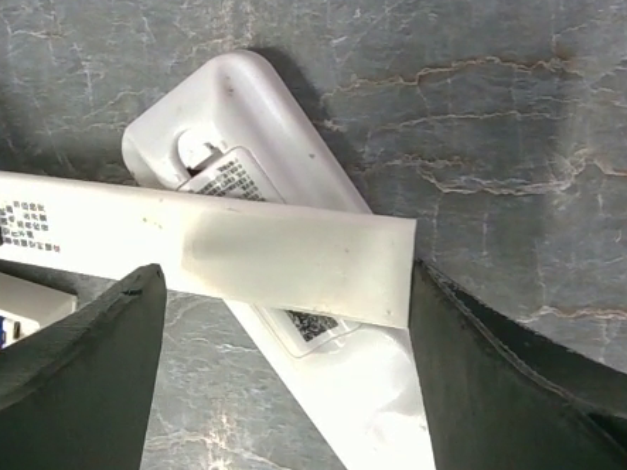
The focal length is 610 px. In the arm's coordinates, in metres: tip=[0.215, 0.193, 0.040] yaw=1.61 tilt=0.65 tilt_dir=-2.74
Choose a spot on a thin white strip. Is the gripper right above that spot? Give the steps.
Thin white strip: pixel (256, 254)
Where the gripper would land: (288, 272)
Offset right in the picture: about -0.009 m
Offset up in the picture: about 0.003 m
Picture right, in the arm's axes = (cos(yaw), sin(yaw)) = (cos(1.61), sin(1.61)) = (-0.039, 0.999)
Picture up, in the arm's axes = (-sin(yaw), cos(yaw)) = (-0.999, -0.039)
Move = offset right * picture right + offset up * picture up = -0.009 * (-0.039, 0.999) + 0.003 * (-0.999, -0.039) = (-0.003, -0.009) m
New position = tip + move = (0.215, 0.193) + (-0.003, -0.009) = (0.212, 0.184) m
Distance to move = sqrt((-0.003)^2 + (-0.009)^2) = 0.009 m
Lined up (within 0.02 m)? 0.009 < 0.02, so yes
